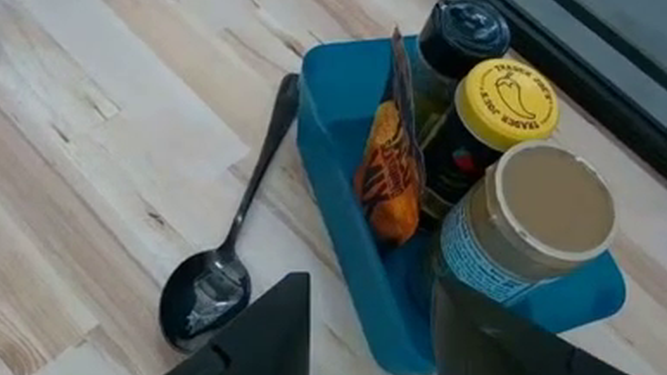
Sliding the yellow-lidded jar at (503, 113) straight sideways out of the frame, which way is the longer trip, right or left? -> left
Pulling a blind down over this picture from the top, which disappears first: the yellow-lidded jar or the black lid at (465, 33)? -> the black lid
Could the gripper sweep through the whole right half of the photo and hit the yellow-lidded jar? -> yes
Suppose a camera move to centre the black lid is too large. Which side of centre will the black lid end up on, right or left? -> left
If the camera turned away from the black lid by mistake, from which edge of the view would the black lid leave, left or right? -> right
